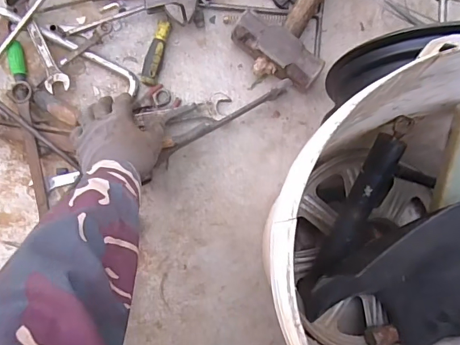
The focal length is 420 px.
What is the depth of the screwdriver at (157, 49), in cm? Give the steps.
Edge pixels: (164, 20), (146, 86)
Physical span across the line of sight ≈ 10.6 cm
Apparent span = √((164 − 146)² + (86 − 20)²) = 68 px
Depth = focal length × physical span / apparent span = 420 × 10.6 / 68 = 65.5 cm
